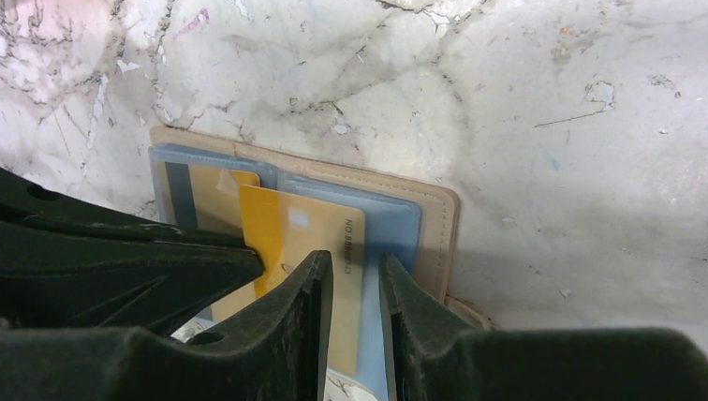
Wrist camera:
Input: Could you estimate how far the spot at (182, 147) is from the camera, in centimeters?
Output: roughly 19.9cm
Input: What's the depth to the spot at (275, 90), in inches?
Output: roughly 6.3in
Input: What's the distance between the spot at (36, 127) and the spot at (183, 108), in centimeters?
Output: roughly 16.7cm
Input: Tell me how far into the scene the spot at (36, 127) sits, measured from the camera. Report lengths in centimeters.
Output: roughly 28.7cm
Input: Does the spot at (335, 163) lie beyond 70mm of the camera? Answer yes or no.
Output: yes
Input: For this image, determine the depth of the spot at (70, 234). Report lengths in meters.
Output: roughly 0.144m
